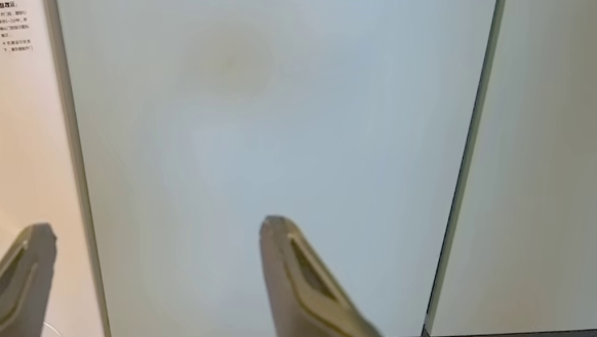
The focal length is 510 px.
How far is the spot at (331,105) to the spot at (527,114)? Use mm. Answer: roughly 203 millimeters
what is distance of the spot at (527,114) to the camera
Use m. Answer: roughly 0.594 meters
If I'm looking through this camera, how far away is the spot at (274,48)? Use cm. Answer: roughly 50.4 centimeters
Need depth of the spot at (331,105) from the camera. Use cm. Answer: roughly 54.5 centimeters
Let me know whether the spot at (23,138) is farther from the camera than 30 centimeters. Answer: yes
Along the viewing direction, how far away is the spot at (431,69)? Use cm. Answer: roughly 54.9 centimeters
